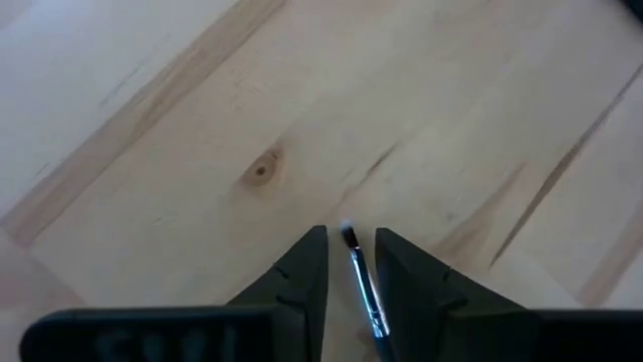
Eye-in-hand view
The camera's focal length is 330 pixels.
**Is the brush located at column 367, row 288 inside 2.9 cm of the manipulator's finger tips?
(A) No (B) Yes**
(B) Yes

